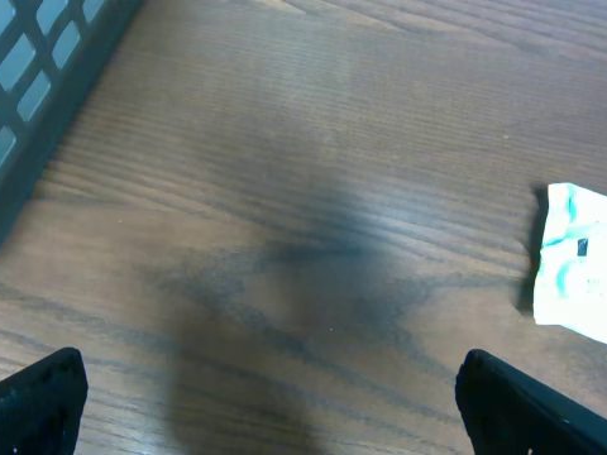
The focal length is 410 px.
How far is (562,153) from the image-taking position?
282 millimetres

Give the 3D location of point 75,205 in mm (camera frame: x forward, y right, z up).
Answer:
(229, -134, 13)

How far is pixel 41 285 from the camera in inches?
8.26

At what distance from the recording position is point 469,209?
258mm

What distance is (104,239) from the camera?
22.3 centimetres

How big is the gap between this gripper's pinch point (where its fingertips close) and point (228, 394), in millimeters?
121

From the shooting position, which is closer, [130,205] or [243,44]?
[130,205]

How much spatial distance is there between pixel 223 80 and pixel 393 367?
209 millimetres

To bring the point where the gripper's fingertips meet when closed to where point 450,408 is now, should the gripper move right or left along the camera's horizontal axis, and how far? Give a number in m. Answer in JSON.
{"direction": "right", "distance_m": 0.083}

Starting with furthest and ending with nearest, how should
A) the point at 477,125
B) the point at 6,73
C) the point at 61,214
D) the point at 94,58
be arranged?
the point at 477,125, the point at 94,58, the point at 61,214, the point at 6,73

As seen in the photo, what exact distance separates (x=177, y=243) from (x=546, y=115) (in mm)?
261

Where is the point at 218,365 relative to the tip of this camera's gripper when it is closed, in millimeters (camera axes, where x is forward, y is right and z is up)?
(111, -35, -37)

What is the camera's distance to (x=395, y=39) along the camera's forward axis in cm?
30.7

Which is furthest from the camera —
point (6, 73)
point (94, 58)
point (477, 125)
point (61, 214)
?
point (477, 125)

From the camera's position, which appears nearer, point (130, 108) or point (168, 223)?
point (168, 223)

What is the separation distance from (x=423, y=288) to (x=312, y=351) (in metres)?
0.072

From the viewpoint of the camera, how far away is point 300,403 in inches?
8.03

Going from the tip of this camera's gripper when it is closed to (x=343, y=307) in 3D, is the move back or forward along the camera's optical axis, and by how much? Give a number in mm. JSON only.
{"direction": "forward", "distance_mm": 130}

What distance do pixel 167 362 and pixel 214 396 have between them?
29 millimetres

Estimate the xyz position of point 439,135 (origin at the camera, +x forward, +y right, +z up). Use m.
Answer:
(0.277, 0.088, 0.060)

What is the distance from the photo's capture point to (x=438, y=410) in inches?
8.30

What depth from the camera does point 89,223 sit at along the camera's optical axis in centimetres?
22.6

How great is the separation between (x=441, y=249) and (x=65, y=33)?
237mm

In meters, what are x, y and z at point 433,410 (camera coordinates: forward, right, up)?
(0.211, 0.064, -0.092)

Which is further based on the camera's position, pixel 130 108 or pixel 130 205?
pixel 130 108

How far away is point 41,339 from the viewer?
0.199 metres

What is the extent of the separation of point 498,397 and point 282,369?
143 millimetres
